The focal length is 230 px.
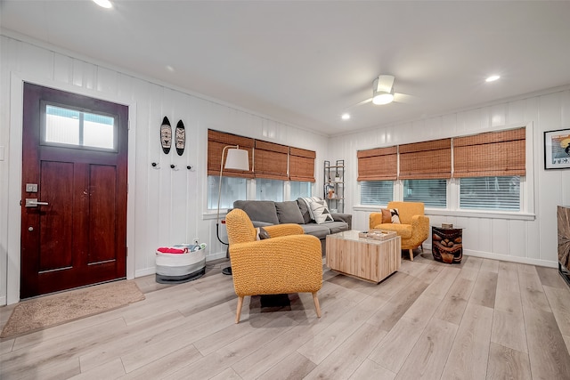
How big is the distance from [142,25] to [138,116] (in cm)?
114

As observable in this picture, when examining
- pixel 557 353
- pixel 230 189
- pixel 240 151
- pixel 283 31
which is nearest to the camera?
pixel 557 353

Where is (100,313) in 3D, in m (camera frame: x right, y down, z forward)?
(-1.59, 1.07, 2.00)

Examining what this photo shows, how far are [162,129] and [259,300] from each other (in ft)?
8.07

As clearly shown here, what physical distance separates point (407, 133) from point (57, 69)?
5.21 meters

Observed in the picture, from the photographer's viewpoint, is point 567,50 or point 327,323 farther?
point 567,50

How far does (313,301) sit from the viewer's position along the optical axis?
7.35 ft

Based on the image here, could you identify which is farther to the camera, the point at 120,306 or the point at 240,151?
the point at 240,151

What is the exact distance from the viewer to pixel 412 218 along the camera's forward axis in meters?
3.67

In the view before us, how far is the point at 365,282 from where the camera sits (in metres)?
2.71

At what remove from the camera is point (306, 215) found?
14.0ft

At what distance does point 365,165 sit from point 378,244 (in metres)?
2.85

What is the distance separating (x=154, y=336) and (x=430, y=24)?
3.33 m

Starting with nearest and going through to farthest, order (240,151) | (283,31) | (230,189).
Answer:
(283,31)
(240,151)
(230,189)

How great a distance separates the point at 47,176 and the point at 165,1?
2.05 m

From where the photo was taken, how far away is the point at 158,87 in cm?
307

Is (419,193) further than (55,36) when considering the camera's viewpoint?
Yes

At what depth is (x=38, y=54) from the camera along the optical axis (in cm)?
229

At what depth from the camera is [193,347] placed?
5.15 feet

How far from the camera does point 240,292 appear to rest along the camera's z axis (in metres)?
1.84

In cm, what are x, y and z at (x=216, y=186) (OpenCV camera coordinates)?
(-110, -6, 377)

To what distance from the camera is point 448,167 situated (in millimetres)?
4074

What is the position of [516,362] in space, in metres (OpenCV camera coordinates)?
(1.43, 1.07, 1.44)
